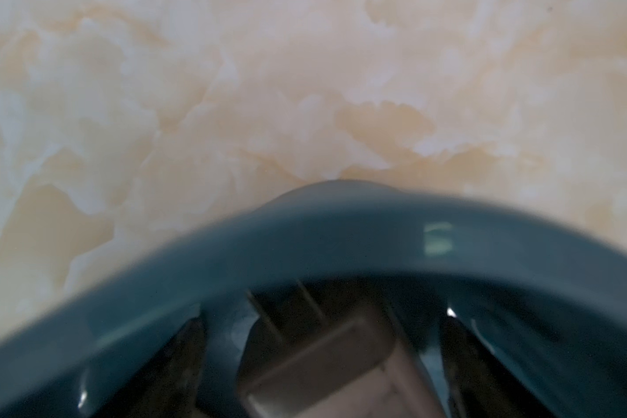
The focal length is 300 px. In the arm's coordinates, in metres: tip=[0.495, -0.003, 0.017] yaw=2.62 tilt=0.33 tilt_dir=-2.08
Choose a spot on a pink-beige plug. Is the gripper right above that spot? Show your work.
Pink-beige plug: at (334, 375)
Spot straight below the gripper: (326, 345)
Error right in the image: about 0.002 m
Error up in the image: about 0.011 m, ignoring height (the point only appears below the landing spot because of the viewpoint)
Image right, in the arm's axes = (cos(yaw), sin(yaw)) = (cos(2.62), sin(2.62)) = (-0.867, 0.498)
Image up, in the arm's axes = (-sin(yaw), cos(yaw)) = (-0.498, -0.867)
Move = error right * image right + error up * image up = 0.002 * (-0.867, 0.498) + 0.011 * (-0.498, -0.867) = (-0.007, -0.009) m
Target = tip + move = (0.495, -0.003) + (-0.007, -0.009) = (0.488, -0.012) m
Length of the move = sqrt((-0.007)^2 + (-0.009)^2) = 0.011 m
Lined up (within 0.02 m)? 0.011 < 0.02, so yes
